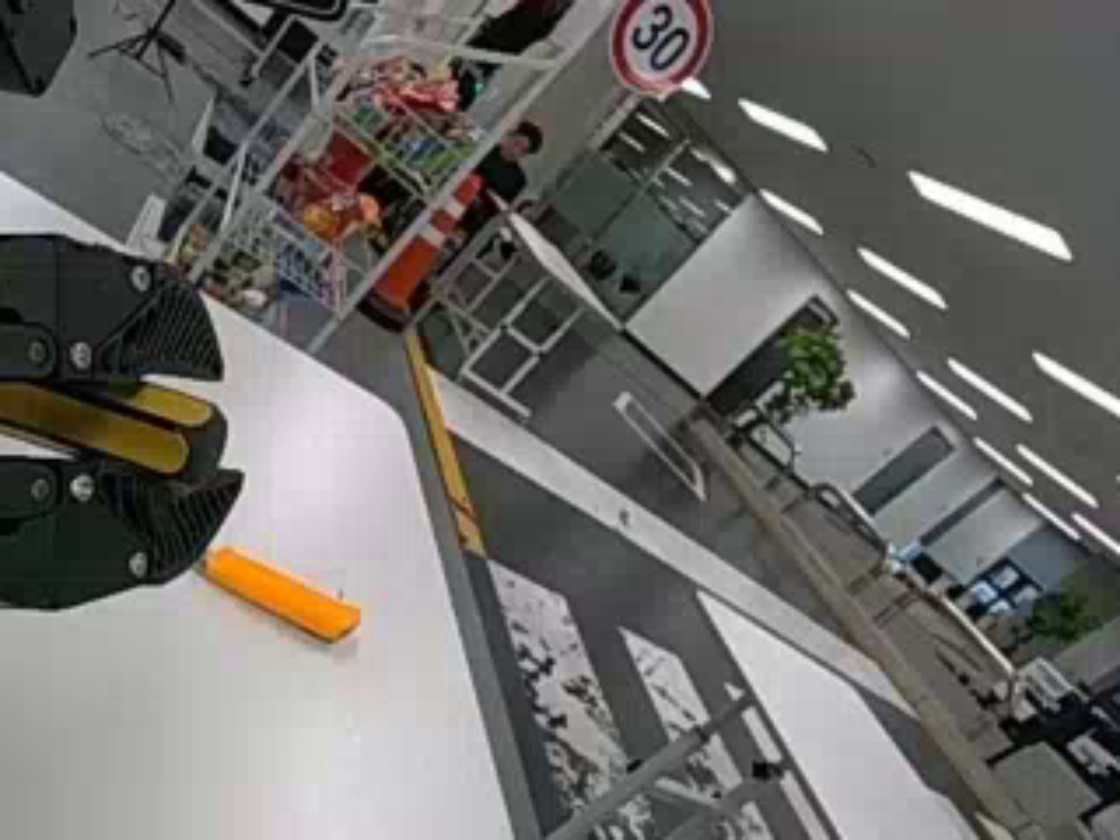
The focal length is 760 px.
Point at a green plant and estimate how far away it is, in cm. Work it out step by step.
Location: (817, 390)
Endpoints: (794, 329), (812, 411)
Span in pixels = sqrt((812 - 794)^2 + (411 - 329)^2) = 84 px
Physical span: about 78.0 cm
Distance = focal length * physical span / span in pixels = 760 * 78.0 / 84 = 705.7 cm
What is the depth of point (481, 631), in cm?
222.4
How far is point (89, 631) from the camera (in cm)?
43.8
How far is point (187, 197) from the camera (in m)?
2.30
